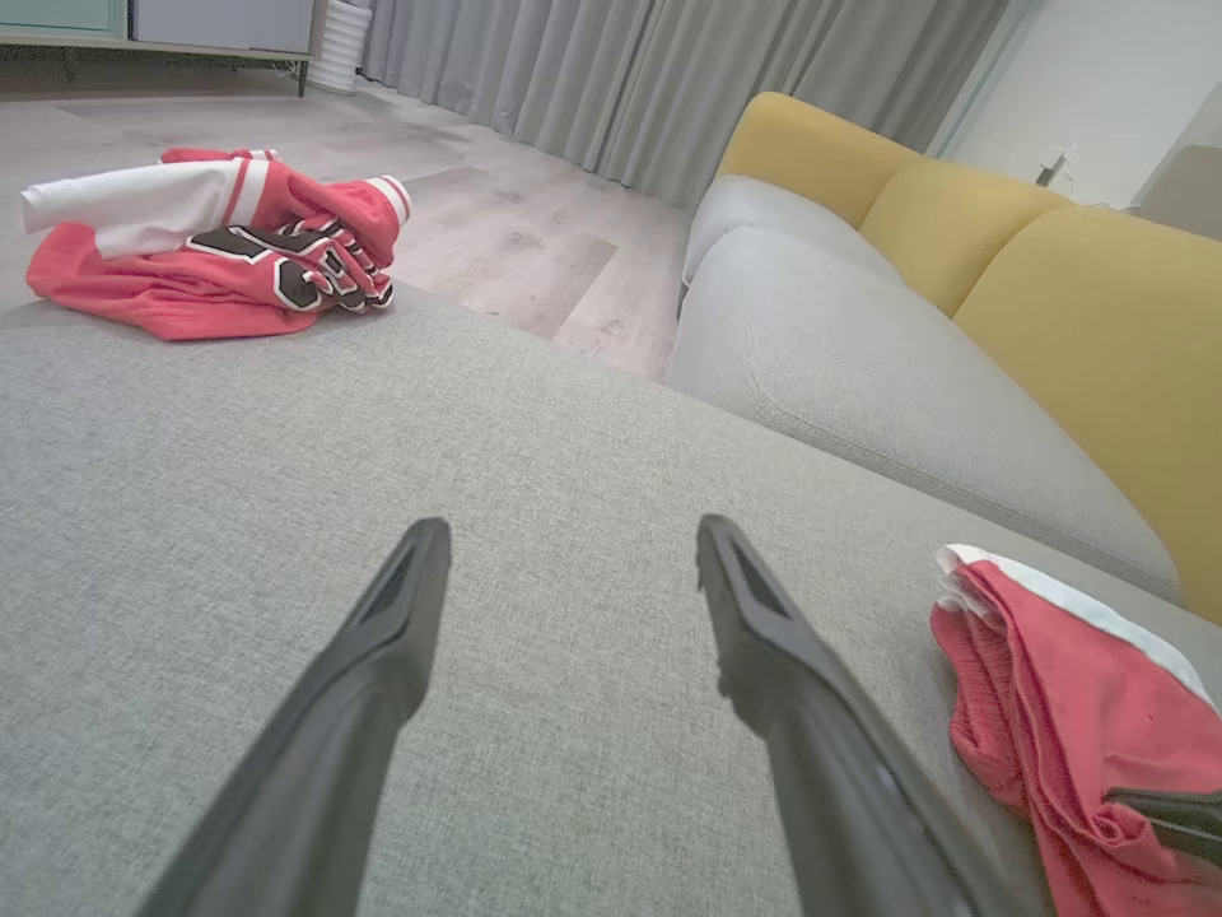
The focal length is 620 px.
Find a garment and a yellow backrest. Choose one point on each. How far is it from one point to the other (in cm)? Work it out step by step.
Garment: pixel (205, 246), depth ~ 32.5 cm
Yellow backrest: pixel (1195, 352), depth ~ 80.0 cm
Offset in the image plane ~ 103.7 cm
Depth offset = 80.0 - 32.5 = 47.5 cm
Total distance = sqrt(offset in the image plane**2 + depth offset**2) = sqrt(103.7**2 + 47.5**2) = 114.1 cm
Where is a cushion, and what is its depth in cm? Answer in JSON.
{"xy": [816, 348], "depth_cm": 74.4}
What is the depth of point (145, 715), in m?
0.170
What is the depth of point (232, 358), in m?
0.311
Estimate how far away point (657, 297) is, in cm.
193.0
